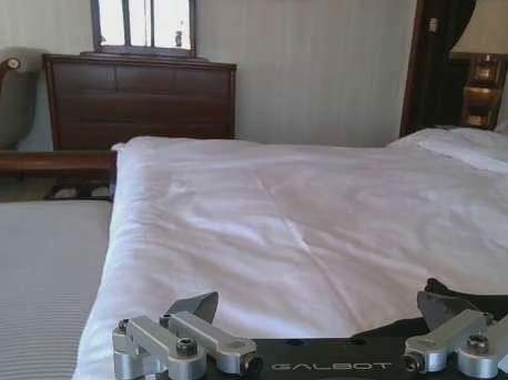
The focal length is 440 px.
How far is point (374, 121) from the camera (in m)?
3.828
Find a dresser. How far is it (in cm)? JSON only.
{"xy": [109, 100], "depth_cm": 272.3}
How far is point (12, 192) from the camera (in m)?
2.723
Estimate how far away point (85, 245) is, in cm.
105.3
